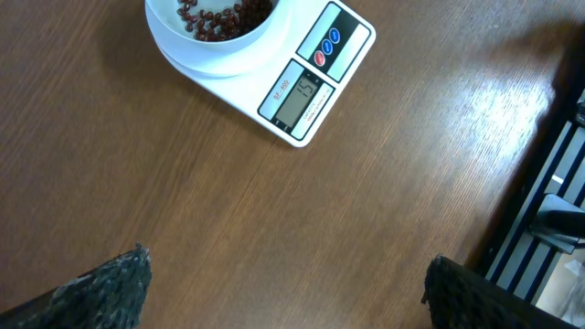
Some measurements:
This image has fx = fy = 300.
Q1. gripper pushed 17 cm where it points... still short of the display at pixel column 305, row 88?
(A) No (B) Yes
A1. B

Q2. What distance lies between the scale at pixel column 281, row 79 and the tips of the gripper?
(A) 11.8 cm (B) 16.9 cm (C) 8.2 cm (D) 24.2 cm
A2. D

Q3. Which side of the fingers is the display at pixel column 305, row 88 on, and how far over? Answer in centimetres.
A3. Right 1.3 cm

